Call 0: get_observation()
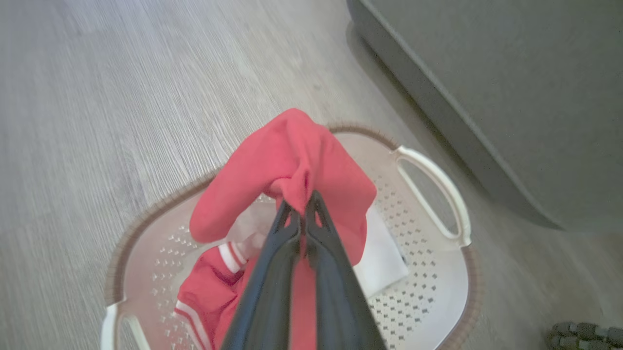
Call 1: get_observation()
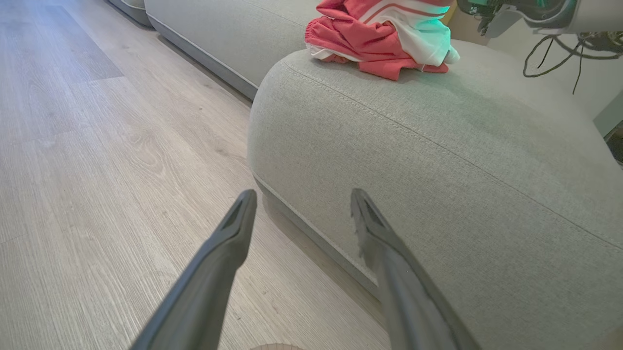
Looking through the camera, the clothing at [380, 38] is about 31 cm away.
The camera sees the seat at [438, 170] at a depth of 26 cm.
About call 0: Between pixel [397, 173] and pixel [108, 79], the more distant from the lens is pixel [108, 79].
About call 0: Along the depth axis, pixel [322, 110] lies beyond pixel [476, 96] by 14 cm.
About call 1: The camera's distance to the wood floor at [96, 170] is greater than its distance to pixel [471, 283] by 29 cm.
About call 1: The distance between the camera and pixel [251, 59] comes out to 75 cm.
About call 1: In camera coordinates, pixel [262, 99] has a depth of 40 cm.
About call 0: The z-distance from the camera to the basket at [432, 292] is 25 cm.
